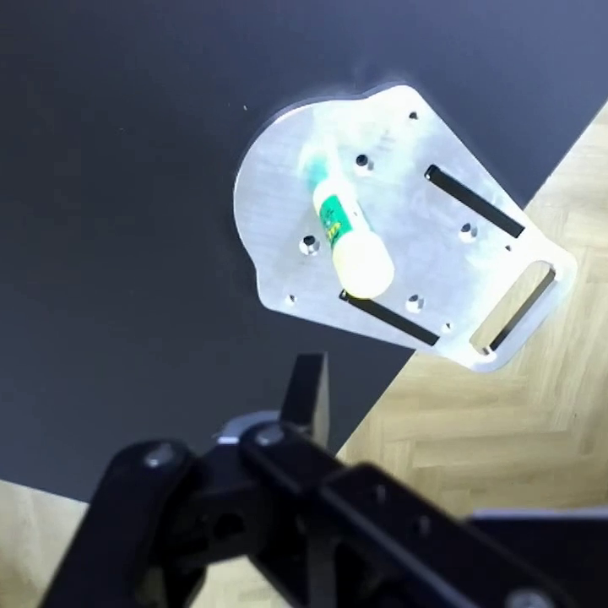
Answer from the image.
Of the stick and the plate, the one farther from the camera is the plate.
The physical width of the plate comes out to 18 centimeters.
